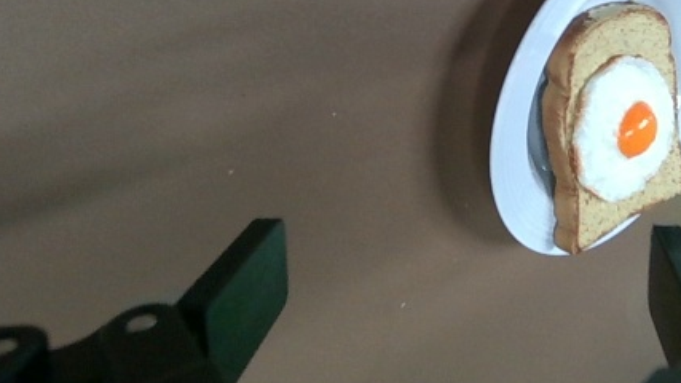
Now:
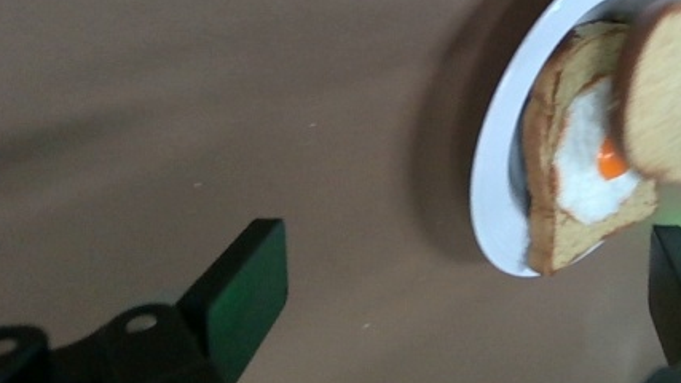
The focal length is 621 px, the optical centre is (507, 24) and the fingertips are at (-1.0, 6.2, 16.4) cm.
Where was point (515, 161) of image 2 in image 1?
[536, 143]
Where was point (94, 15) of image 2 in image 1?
[123, 20]
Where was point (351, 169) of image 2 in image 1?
[375, 157]
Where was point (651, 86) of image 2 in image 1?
[670, 65]
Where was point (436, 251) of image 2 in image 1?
[465, 233]
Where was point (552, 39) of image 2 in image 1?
[559, 22]
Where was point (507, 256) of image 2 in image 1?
[535, 235]
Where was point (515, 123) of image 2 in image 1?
[532, 106]
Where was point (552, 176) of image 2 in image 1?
[573, 156]
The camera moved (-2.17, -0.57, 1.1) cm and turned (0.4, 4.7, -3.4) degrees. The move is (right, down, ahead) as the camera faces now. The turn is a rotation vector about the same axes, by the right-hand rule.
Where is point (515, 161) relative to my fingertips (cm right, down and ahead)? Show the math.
In image 1: (536, 143)
Lens distortion: small
Without the rotation = (536, 143) rotated by (-0.4, -4.7, 3.4) degrees = (478, 148)
Shift in x = 478 − 515 = -37 px
Pixels from centre = 478 − 507 = -29 px
Depth = (focal length × move right − pixels from centre × move ahead) ÷ shift = (621 × (-2.17) − (-29) × 1.1) ÷ (-37) = (-1347.57 − (-31.9)) ÷ (-37) = -1315.67 ÷ (-37) = 35.6 cm
Right of the camera = (x − centre x) × depth ÷ focal length = (515 − 507) × 35.6 ÷ 621 = 0.5 cm
Down from the camera = (y − centre y) × depth ÷ focal length = (161 − 24) × 35.6 ÷ 621 = 7.9 cm
From the fingertips = (right, down, depth) − fingertips = (0.5, 7.9, 35.6) − (-1.0, 6.2, 16.4) = (1.5, 1.7, 19.2) cm
Would closing now pinch that exact spot? no
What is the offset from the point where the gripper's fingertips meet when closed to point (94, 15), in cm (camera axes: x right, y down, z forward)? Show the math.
In image 1: (123, 20)
Lens distortion: small
Without the rotation = (123, 20) rotated by (-0.4, -4.7, 3.4) degrees = (50, -1)
Shift in x = 50 − 94 = -44 px
Pixels from centre = 50 − 507 = -457 px
Depth = (focal length × move right − pixels from centre × move ahead) ÷ shift = (621 × (-2.17) − (-457) × 1.1) ÷ (-44) = (-1347.57 − (-502.7)) ÷ (-44) = -844.87 ÷ (-44) = 19.2 cm
Right of the camera = (x − centre x) × depth ÷ focal length = (94 − 507) × 19.2 ÷ 621 = -12.8 cm
Down from the camera = (y − centre y) × depth ÷ focal length = (15 − 24) × 19.2 ÷ 621 = -0.3 cm
From the fingertips = (right, down, depth) − fingertips = (-12.8, -0.3, 19.2) − (-1.0, 6.2, 16.4) = (-11.8, -6.5, 2.8) cm
Would closing now pinch that exact spot? no
